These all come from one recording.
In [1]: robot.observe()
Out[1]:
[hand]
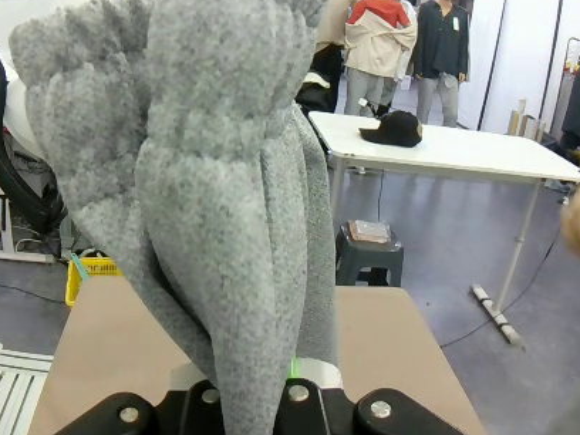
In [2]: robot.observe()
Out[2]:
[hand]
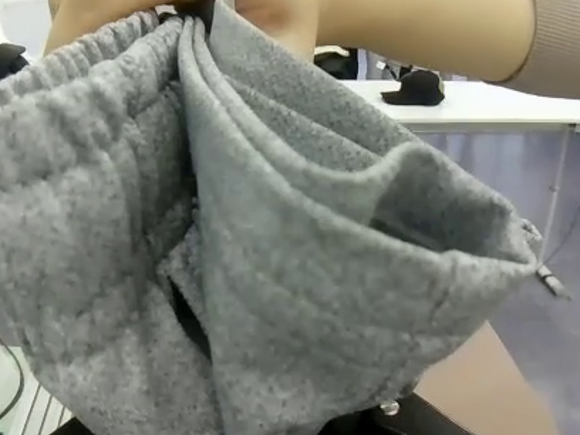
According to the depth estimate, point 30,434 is 0.70 metres from the camera.
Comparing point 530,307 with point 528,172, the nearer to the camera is point 530,307.
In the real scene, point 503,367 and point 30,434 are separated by 0.72 metres, point to point.
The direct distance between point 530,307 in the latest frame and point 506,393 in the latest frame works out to 1.70 metres.
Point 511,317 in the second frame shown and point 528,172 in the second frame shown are 1.82 metres apart.
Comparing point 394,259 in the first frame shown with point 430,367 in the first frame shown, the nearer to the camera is point 430,367 in the first frame shown.
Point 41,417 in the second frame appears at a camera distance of 0.73 metres.
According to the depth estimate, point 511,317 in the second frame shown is 2.06 metres from the camera.
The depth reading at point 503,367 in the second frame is 0.65 metres.
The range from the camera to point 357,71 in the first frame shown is 3.92 metres.
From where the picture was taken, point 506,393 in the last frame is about 0.61 metres away.
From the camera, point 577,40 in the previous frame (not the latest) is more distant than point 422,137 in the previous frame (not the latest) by 2.25 metres.
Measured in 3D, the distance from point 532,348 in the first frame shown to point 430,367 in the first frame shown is 1.77 metres.
